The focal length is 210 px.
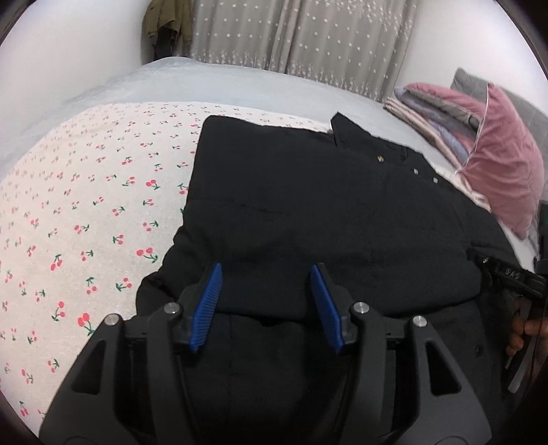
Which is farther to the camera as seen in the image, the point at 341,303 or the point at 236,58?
the point at 236,58

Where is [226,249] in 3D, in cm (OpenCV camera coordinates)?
(-2.6, 1.8, 13.4)

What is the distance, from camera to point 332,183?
0.586 feet

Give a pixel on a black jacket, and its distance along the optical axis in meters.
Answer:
[342,219], 0.163 meters

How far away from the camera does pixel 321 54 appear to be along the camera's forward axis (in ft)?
4.406

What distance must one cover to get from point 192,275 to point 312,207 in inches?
4.03

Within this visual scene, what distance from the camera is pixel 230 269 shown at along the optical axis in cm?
13.0

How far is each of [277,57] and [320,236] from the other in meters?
1.866

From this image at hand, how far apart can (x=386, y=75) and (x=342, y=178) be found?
2.160 m

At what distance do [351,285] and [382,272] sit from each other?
0.034 meters

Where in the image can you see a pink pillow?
[503, 170]

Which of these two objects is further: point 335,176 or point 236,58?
point 236,58

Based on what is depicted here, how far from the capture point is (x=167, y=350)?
0.055 meters

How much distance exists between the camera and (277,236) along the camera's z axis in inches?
5.56

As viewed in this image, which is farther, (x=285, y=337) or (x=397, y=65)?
(x=397, y=65)

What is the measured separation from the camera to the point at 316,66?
4.666ft

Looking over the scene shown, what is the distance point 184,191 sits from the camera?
190 millimetres

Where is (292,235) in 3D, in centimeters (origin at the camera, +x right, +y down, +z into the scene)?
(1.8, 1.0, 14.4)

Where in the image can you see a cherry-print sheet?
(86,219)

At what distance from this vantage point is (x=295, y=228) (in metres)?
0.148
